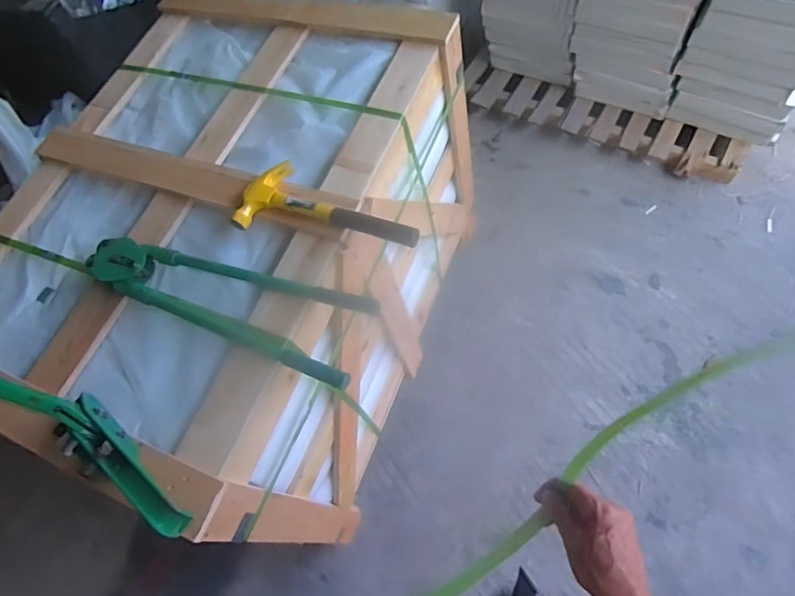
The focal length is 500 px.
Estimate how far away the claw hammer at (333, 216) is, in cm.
83.2
